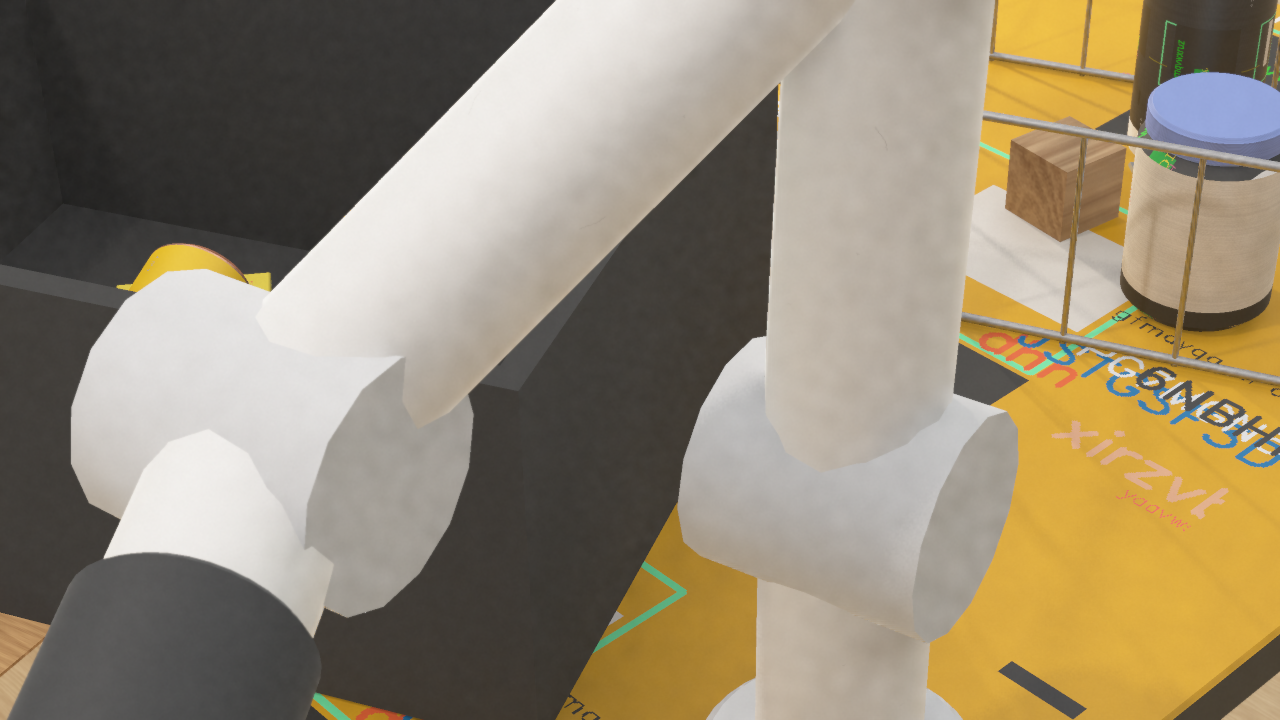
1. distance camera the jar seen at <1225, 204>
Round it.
42 in.
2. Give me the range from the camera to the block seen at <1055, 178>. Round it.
46 in.
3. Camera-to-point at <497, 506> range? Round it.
33 in.
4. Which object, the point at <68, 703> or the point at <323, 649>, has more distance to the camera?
The point at <323, 649>.
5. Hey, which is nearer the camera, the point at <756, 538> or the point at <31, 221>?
The point at <756, 538>.
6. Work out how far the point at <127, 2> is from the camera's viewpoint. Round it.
45 in.
